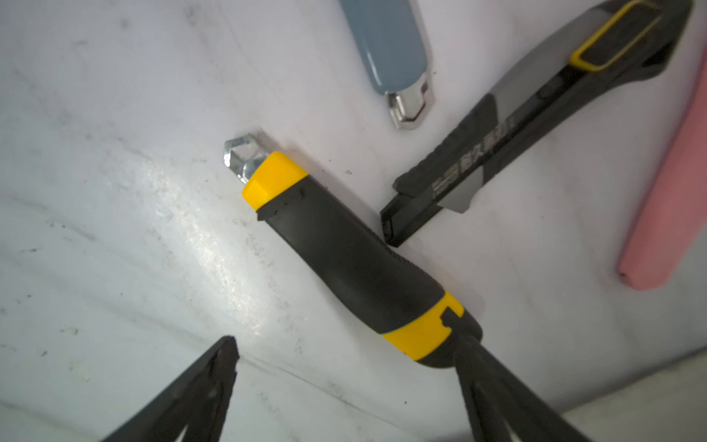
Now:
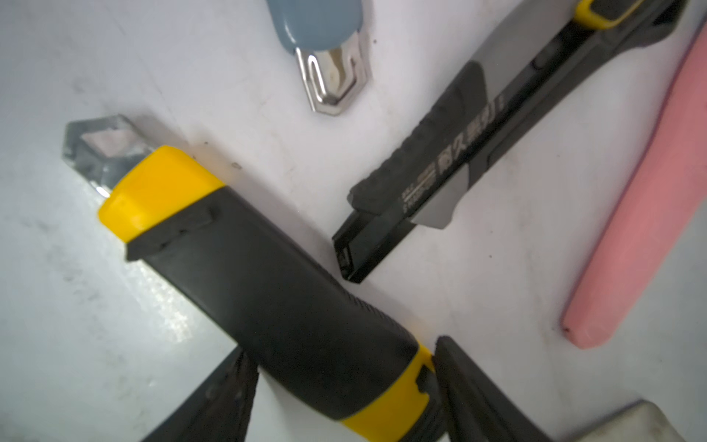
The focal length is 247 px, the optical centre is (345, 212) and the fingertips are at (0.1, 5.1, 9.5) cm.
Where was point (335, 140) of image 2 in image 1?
[412, 145]
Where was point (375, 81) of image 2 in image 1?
[437, 99]
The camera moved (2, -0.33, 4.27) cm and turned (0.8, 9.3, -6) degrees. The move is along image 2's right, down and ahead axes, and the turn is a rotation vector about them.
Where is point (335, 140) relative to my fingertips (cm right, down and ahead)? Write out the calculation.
In image 1: (412, 145)
Lens distortion: small
Without the rotation = (412, 145) rotated by (-0.8, -9.3, 6) degrees = (376, 156)
Parallax in x = 376 - 335 = 41 px
Pixels from centre = 376 - 345 = 31 px
Depth = (focal length × move right - pixels from centre × move ahead) / parallax = (247 × 2 - 31 × 4.27) / 41 = (494 - 132.37) / 41 = 361.63 / 41 = 8.8 cm
Right of the camera ≈ -0.4 cm
Down from the camera ≈ -2.4 cm
Offset = (right, down, depth) - fingertips = (-0.4, -2.4, 8.8) - (0.1, 5.1, 9.5) = (-0.5, -7.5, -0.7) cm
If I closed now, would that point be between the fingertips? no
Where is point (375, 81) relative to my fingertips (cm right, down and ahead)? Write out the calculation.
In image 1: (437, 99)
Lens distortion: small
Without the rotation = (437, 99) rotated by (-0.8, -9.3, 6) degrees = (404, 116)
Parallax in y = 116 - 81 = 35 px
Pixels from centre = 116 - 212 = -96 px
Depth = (focal length × move down - pixels from centre × move ahead) / parallax = (247 × (-0.33) - (-96) × 4.27) / 35 = (-81.51 - (-409.92)) / 35 = 328.41 / 35 = 9.4 cm
Right of the camera ≈ 1.1 cm
Down from the camera ≈ -4.6 cm
Offset = (right, down, depth) - fingertips = (1.1, -4.6, 9.4) - (0.1, 5.1, 9.5) = (1.0, -9.7, -0.1) cm
If I closed now, would that point be between the fingertips? no
